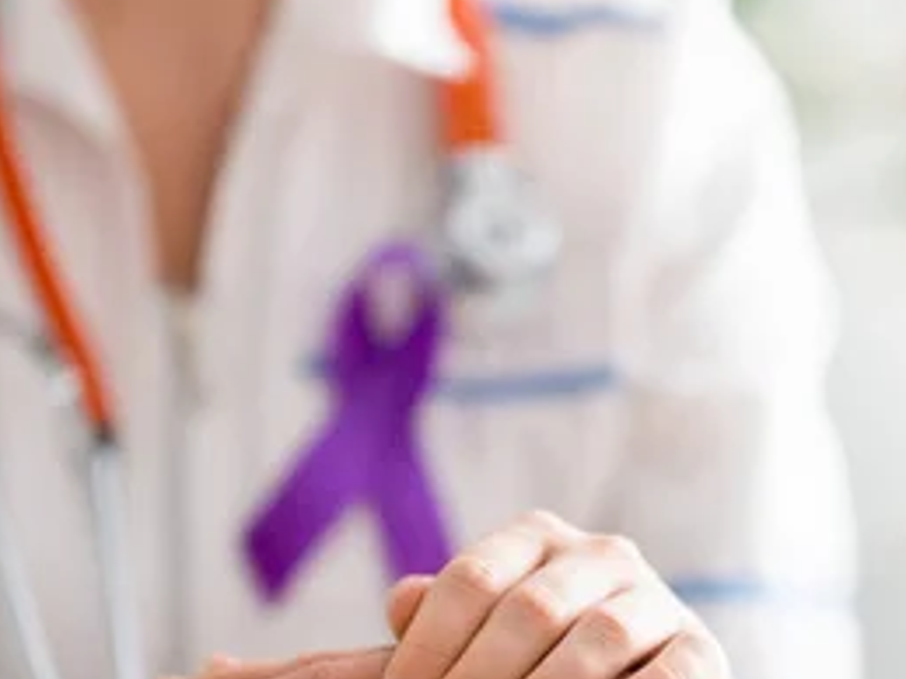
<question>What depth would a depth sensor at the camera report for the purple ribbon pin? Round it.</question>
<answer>4 ft</answer>
